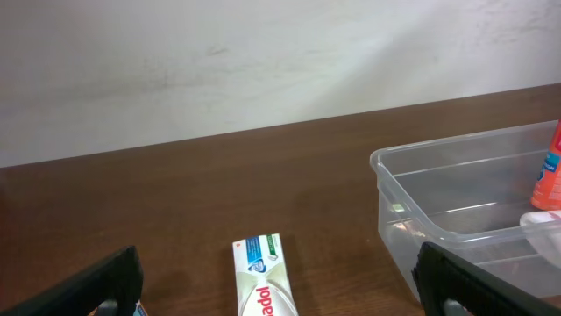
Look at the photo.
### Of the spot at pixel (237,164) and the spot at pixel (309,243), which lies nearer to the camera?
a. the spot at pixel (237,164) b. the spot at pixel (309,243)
b

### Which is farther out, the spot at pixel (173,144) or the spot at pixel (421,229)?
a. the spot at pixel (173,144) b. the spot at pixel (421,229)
a

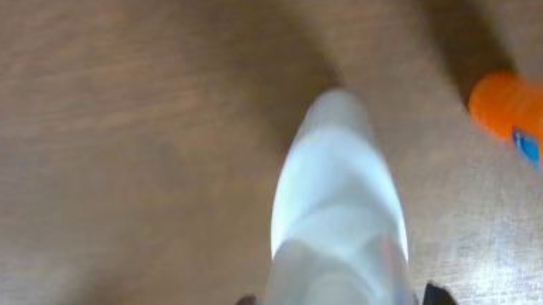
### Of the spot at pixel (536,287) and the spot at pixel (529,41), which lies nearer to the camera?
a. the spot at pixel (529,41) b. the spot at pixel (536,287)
a

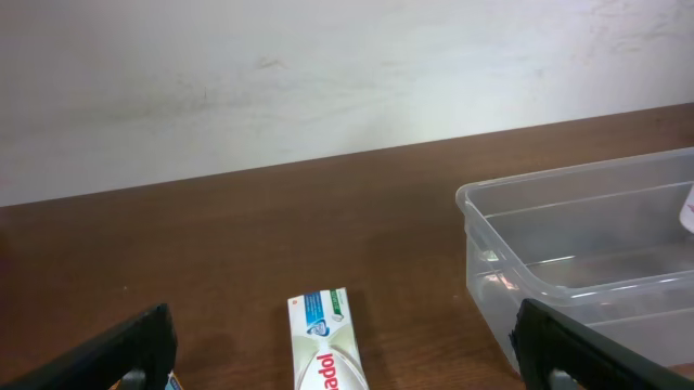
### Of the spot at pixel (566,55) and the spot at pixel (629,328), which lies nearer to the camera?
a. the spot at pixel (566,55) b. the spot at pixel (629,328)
b

